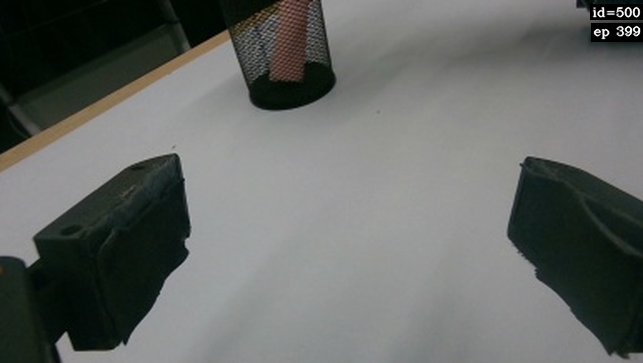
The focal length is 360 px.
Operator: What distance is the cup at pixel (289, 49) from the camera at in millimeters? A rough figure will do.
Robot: about 286 mm
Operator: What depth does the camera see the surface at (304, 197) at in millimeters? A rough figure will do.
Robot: about 224 mm
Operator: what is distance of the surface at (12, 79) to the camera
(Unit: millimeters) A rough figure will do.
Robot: about 1370 mm
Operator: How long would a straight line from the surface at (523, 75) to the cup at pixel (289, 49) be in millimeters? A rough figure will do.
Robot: about 188 mm
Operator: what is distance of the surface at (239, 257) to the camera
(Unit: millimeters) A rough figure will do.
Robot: about 197 mm
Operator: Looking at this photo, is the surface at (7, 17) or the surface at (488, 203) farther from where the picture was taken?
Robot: the surface at (7, 17)
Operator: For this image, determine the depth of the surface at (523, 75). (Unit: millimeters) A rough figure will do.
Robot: about 287 mm
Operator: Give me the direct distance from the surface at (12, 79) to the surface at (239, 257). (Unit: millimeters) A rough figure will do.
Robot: about 1688 mm
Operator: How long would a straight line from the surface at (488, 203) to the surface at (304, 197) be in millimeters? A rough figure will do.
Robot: about 105 mm
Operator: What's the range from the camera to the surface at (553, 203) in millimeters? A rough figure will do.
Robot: about 77 mm
